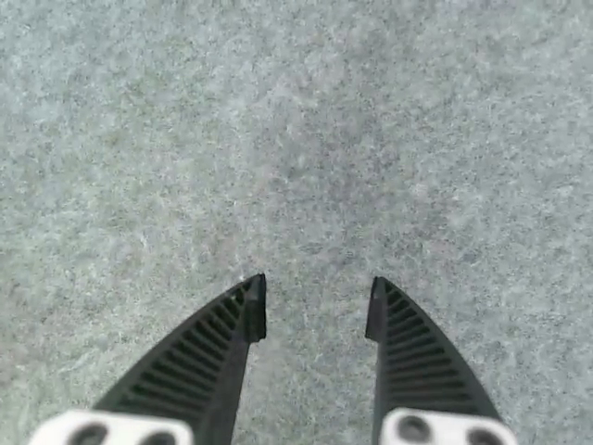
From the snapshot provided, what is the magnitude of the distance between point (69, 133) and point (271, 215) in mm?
131

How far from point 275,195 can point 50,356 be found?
0.155 m

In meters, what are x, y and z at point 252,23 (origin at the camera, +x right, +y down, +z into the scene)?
(-0.030, -0.113, 0.236)

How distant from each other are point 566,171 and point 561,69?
0.053 meters

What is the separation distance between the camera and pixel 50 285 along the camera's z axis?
0.782 feet

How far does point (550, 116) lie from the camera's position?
211 millimetres

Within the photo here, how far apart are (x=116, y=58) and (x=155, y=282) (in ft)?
0.437

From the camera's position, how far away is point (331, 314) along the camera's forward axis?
213mm

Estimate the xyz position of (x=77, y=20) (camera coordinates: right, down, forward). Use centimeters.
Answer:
(-13.8, -12.3, 25.3)

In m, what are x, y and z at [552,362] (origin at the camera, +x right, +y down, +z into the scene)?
(0.117, 0.066, 0.198)

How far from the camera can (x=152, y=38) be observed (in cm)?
24.4

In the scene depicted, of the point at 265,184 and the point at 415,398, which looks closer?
the point at 415,398

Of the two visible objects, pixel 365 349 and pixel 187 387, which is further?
pixel 365 349

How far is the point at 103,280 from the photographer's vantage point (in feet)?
0.766

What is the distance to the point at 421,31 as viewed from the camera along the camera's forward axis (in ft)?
0.730

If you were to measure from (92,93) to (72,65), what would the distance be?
2.3 cm

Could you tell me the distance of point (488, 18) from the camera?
220mm

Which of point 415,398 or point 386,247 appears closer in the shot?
point 415,398

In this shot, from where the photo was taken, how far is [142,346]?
22.7 cm

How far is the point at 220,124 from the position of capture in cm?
23.3

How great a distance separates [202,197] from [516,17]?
0.192m
